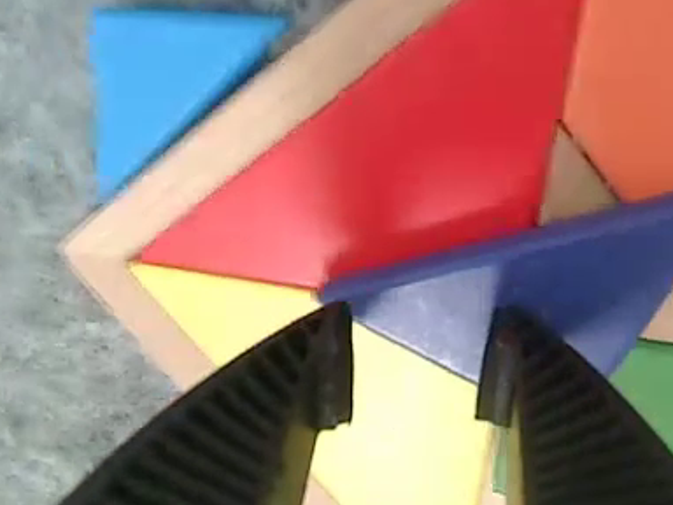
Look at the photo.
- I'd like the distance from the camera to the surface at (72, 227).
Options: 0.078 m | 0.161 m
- 0.161 m
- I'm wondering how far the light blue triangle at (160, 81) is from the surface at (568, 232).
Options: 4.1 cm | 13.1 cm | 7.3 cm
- 7.3 cm
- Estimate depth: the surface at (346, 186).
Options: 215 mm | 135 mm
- 135 mm
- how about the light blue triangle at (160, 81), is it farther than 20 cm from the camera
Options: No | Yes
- No
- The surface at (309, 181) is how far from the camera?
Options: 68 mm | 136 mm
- 136 mm
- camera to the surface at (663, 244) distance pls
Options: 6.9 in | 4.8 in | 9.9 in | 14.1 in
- 4.8 in
